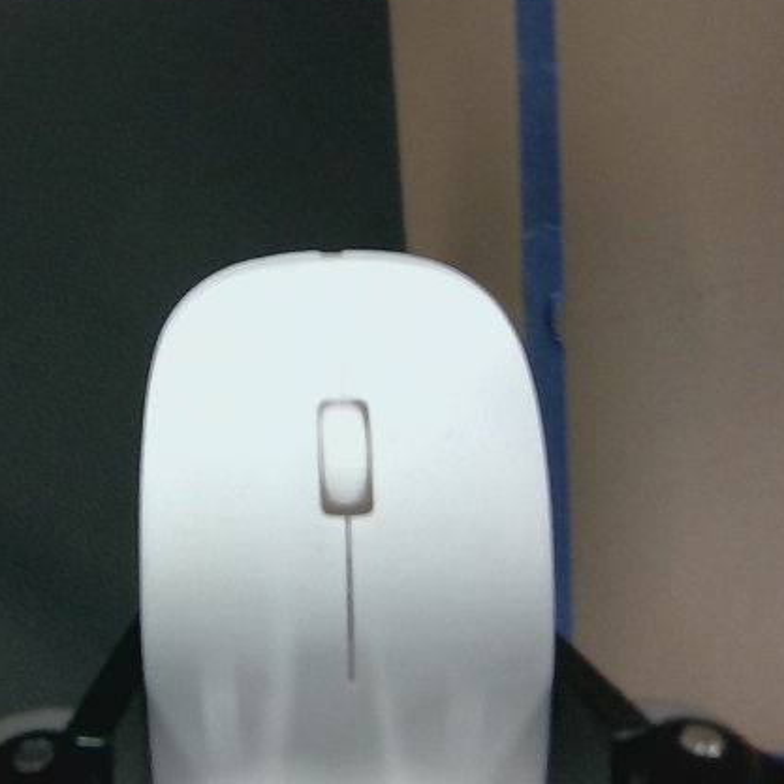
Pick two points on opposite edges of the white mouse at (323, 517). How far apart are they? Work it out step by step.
Actual size ≈ 5.6 cm
Opposite edges: (141, 517), (548, 517)
Size in the image = 548 - 141 = 407 px
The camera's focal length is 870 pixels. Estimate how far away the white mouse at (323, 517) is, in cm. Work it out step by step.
Distance = focal length * actual size / size in the image = 870 * 5.6 / 407 = 12.0 cm
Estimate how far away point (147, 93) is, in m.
0.216
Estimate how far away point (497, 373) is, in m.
0.120
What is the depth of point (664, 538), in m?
0.216
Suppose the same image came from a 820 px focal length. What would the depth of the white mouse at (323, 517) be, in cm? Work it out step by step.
Distance = focal length * actual size / size in the image = 820 * 5.6 / 407 = 11.3 cm
